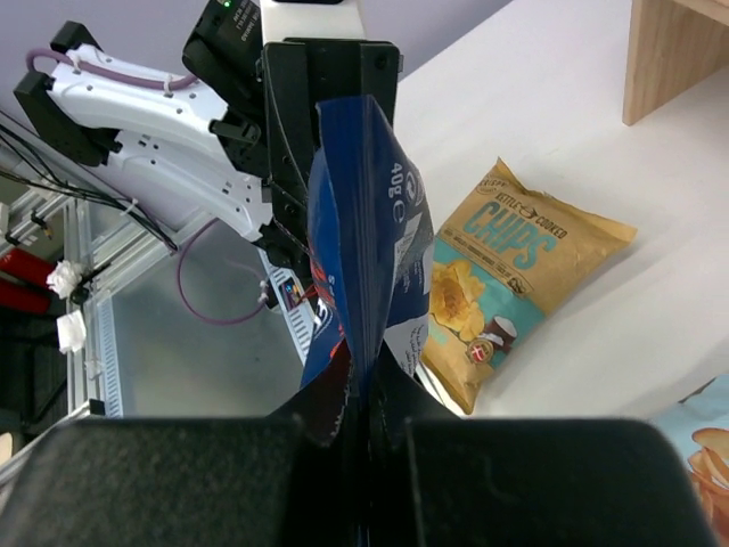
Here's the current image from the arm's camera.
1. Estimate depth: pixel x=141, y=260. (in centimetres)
92 centimetres or so.
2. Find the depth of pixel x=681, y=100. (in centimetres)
It's about 58 centimetres away.
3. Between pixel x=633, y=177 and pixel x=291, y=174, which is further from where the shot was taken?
Pixel x=633, y=177 is further away.
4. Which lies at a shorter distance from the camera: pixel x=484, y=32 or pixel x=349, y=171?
Pixel x=349, y=171 is in front.
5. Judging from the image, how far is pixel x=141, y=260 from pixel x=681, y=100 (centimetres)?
Roughly 97 centimetres in a straight line.
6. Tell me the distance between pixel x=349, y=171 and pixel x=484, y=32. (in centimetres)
roughly 84 centimetres
